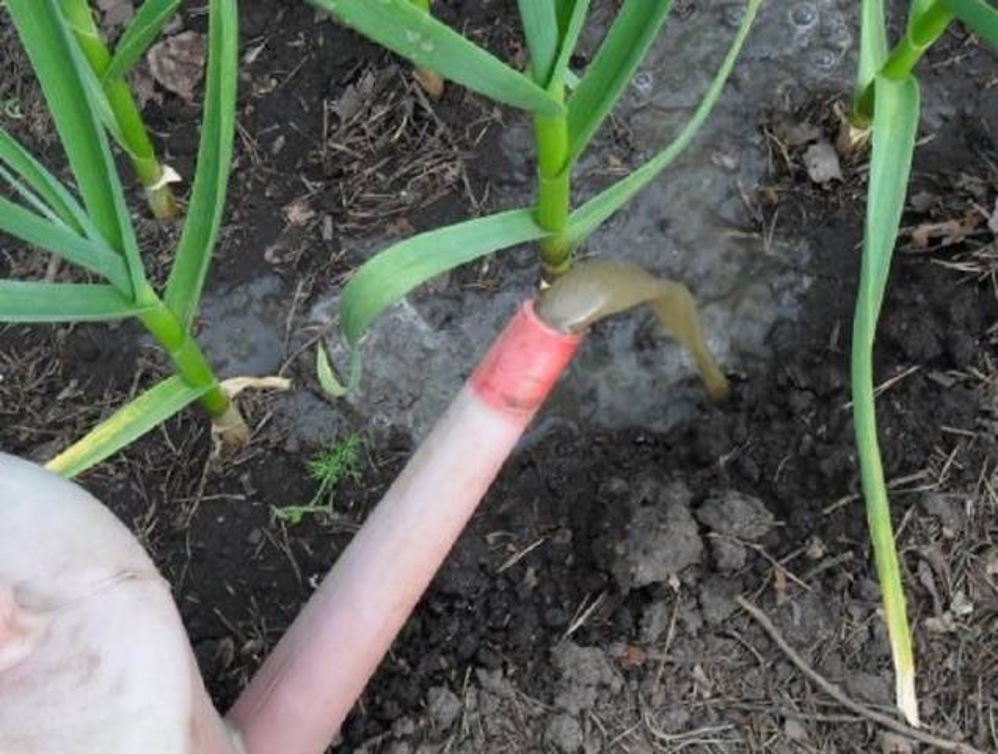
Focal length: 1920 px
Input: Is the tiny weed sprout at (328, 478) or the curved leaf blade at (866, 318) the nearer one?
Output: The curved leaf blade.
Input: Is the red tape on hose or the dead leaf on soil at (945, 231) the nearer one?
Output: The red tape on hose.
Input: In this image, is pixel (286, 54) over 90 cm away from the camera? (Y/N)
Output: Y.
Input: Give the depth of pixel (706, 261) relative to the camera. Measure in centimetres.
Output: Approximately 107.5 cm.
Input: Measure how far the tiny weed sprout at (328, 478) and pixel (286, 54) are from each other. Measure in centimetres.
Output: Approximately 27.3 cm.
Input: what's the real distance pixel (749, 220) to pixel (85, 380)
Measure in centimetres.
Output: Approximately 38.7 cm.
